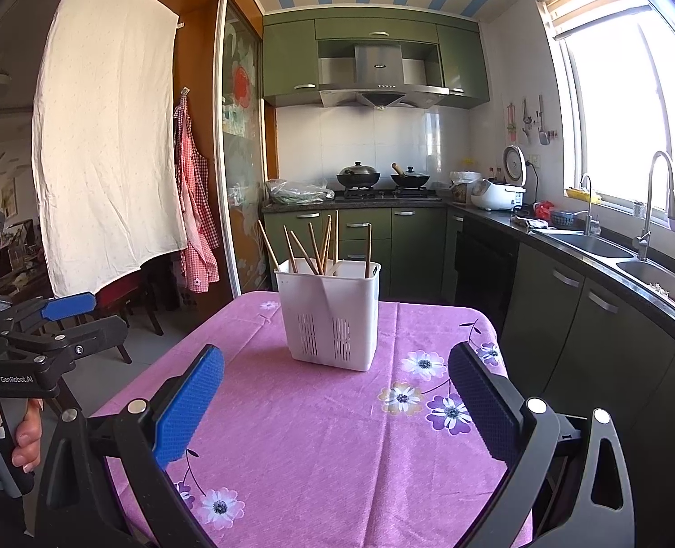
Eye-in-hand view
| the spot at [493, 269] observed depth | 1.2 m |
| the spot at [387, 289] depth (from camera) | 2.0 m |
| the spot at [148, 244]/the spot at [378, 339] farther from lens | The spot at [148, 244] |
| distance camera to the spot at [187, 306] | 2.1 m |
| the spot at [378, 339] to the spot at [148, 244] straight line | 1.2 m |
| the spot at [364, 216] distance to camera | 1.8 m |
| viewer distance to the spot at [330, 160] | 2.2 m |
